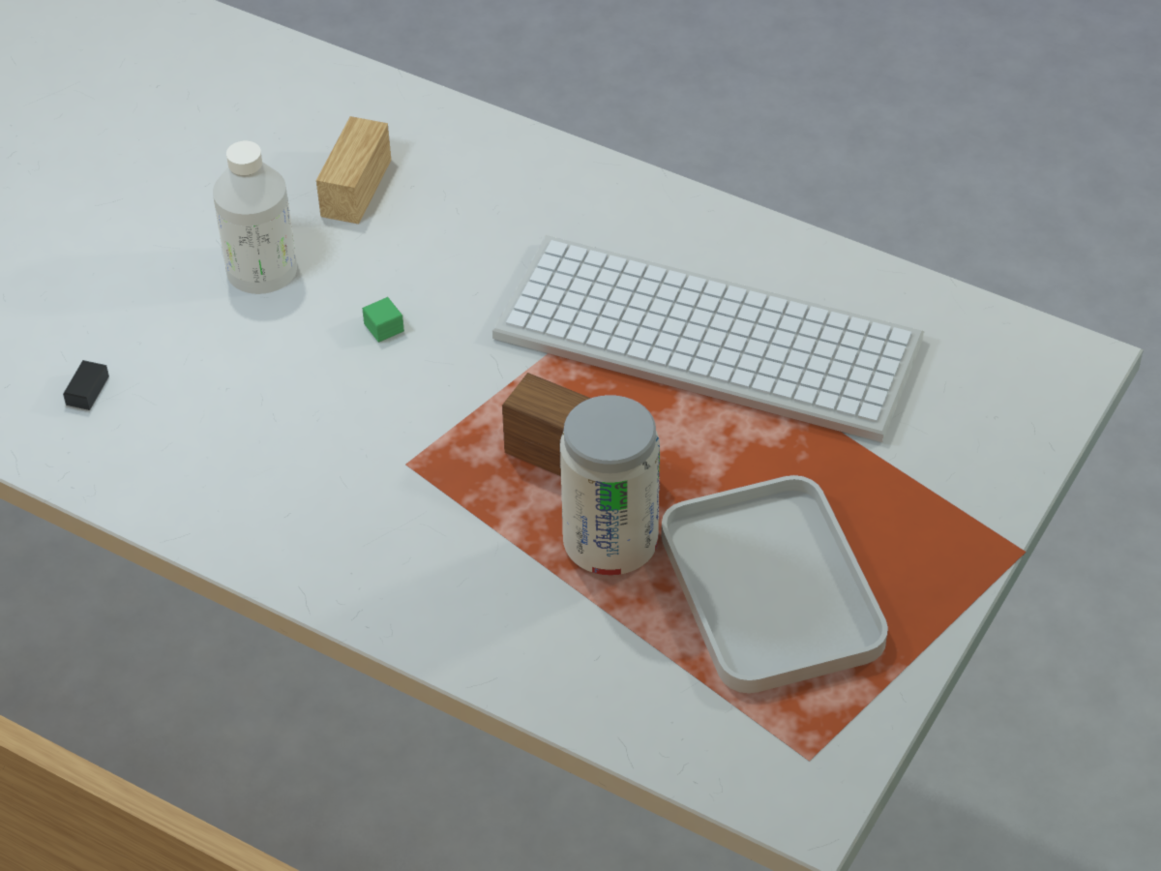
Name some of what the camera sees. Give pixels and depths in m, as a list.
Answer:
- bottle (254, 222): 2.110 m

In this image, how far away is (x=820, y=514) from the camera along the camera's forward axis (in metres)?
1.99

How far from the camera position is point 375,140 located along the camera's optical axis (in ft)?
7.36

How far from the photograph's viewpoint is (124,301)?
217.2 cm

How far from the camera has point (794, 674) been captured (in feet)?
6.15

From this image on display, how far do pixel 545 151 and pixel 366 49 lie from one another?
139.0 centimetres

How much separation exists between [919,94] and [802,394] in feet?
5.18

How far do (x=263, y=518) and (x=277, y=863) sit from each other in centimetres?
46.1

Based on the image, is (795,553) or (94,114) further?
(94,114)

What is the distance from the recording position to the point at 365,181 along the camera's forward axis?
2228mm

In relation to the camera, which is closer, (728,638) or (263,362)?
(728,638)

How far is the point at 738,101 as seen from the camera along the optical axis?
3.53 meters

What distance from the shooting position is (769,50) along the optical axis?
3609 mm

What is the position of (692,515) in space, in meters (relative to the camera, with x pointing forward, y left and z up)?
(1.992, -0.093, -0.066)

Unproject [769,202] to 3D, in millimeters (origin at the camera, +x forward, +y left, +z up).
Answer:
(3388, -266, 328)

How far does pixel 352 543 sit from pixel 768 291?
1.475 feet

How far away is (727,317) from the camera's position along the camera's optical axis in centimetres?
212.5

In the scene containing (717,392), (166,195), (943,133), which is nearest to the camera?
(717,392)
